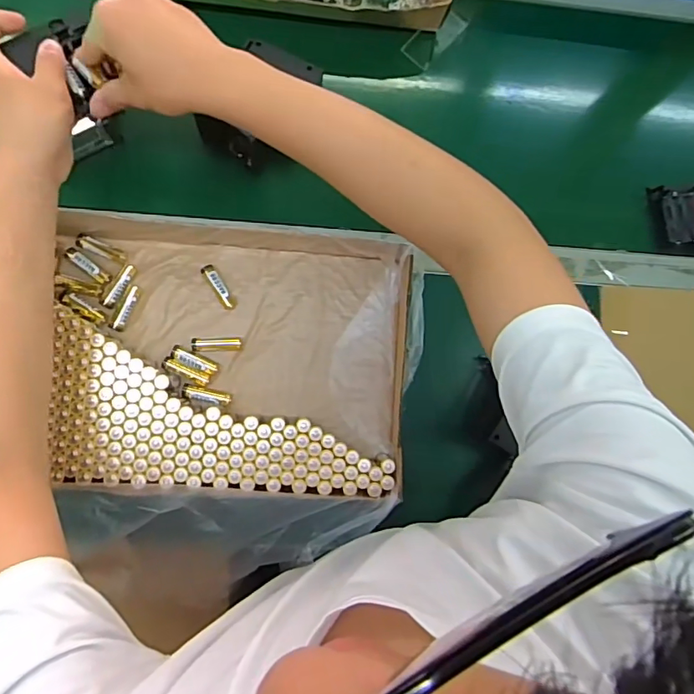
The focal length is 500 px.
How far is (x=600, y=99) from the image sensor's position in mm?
902

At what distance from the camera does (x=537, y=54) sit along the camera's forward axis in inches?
40.32

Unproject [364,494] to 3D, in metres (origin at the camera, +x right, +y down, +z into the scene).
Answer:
(0.017, 0.142, 0.479)

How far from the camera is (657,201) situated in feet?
1.897

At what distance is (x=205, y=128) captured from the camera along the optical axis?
0.538 m

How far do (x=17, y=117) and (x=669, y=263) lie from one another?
0.669 meters

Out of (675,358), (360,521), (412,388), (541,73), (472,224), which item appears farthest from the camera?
(541,73)

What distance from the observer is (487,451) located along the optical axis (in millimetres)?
505

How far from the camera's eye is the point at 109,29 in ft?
1.236

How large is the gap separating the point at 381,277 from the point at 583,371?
0.286 meters

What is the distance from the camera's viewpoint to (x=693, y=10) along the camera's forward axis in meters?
0.636

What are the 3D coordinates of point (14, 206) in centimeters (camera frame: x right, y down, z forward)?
(-26.2, -11.1, 39.4)

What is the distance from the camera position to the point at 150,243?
51.5 cm

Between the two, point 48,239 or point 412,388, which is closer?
point 48,239

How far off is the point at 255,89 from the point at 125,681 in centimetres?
42.4

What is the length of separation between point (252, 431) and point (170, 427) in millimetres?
77

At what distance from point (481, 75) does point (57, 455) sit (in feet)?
3.893

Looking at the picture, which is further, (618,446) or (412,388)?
(412,388)

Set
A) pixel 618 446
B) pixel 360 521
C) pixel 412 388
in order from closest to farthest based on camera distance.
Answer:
pixel 618 446
pixel 360 521
pixel 412 388

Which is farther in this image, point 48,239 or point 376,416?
point 376,416

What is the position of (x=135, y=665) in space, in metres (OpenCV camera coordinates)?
(-0.132, 0.199, 0.311)

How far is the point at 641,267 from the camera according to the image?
0.588m

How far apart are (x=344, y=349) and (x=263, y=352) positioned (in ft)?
0.278
